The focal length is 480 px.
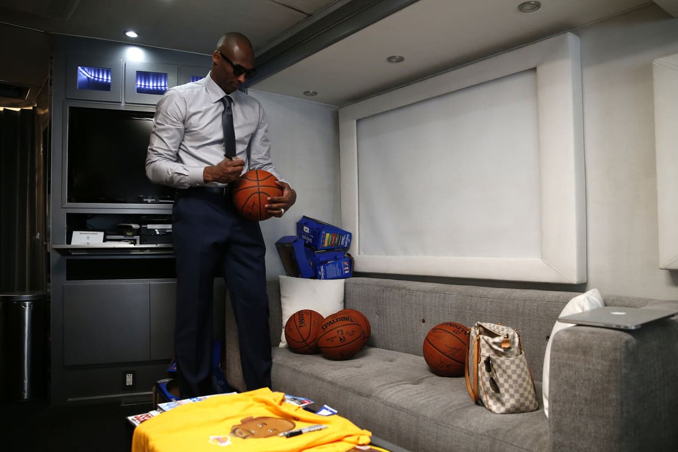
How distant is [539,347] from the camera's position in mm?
2148

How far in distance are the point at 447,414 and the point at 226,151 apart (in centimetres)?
178

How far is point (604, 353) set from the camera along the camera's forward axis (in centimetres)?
125

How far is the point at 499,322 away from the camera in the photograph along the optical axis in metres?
2.30

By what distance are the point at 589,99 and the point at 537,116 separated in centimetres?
26

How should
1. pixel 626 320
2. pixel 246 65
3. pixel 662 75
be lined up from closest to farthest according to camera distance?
1. pixel 626 320
2. pixel 662 75
3. pixel 246 65

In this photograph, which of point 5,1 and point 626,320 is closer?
point 626,320

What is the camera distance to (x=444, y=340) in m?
2.20

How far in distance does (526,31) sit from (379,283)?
1.66 m

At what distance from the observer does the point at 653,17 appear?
2163 mm

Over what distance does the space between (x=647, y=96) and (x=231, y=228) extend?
7.00ft

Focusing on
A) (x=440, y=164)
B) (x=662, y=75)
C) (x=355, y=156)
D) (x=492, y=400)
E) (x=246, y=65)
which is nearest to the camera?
(x=492, y=400)

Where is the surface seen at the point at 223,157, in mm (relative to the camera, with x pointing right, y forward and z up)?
(-645, 2686, 384)

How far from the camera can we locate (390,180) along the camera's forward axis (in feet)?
11.4

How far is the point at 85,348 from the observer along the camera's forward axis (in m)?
3.29

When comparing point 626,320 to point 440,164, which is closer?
point 626,320

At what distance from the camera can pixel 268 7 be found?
283 centimetres

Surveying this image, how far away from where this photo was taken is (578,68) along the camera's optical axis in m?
2.41

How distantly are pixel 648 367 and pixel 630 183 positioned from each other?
1231 millimetres

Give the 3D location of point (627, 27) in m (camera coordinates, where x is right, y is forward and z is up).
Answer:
(1.38, 2.26, 0.95)

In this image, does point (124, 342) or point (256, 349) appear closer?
point (256, 349)

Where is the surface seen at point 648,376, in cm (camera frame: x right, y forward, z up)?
(86, 130, -42)

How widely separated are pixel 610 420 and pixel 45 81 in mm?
5384
